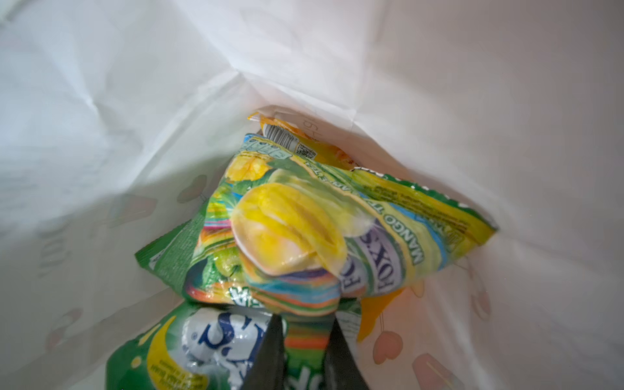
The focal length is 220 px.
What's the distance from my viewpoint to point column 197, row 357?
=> 8.7 centimetres
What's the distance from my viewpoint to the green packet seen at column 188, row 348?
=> 8.7 centimetres
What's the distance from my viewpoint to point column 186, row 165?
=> 16.6 centimetres
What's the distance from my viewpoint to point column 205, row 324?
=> 8.9 centimetres
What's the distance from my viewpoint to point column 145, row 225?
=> 16.3 centimetres
